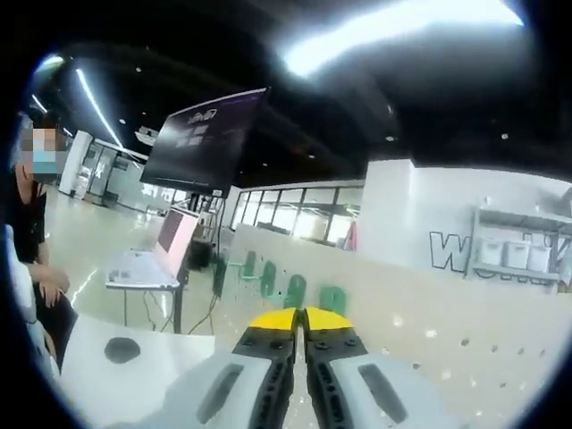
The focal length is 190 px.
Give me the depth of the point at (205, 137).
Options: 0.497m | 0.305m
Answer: 0.497m
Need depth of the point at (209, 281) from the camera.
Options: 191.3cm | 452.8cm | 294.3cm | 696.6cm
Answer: 294.3cm
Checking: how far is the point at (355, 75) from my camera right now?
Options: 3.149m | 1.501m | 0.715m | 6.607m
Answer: 1.501m
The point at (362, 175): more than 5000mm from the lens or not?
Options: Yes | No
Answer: No
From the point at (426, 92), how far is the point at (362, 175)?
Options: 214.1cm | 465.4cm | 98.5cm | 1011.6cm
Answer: 214.1cm
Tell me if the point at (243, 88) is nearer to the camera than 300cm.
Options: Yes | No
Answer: Yes
